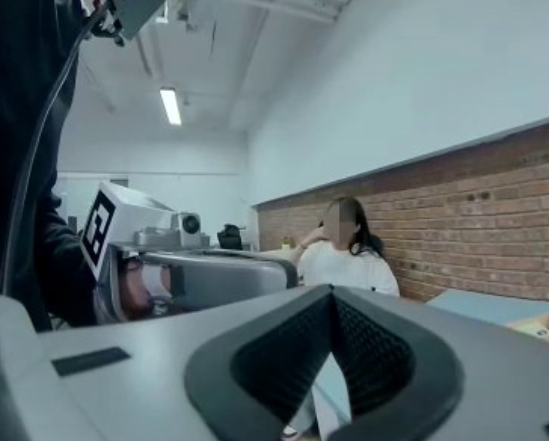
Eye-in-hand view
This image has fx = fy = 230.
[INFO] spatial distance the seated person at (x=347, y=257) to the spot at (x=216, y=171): 426cm.
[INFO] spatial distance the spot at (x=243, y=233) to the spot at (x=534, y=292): 490cm.
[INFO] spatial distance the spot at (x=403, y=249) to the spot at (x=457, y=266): 37cm.
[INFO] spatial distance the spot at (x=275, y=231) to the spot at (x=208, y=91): 254cm.
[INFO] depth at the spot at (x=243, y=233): 515cm.
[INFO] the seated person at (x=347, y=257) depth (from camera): 117cm.
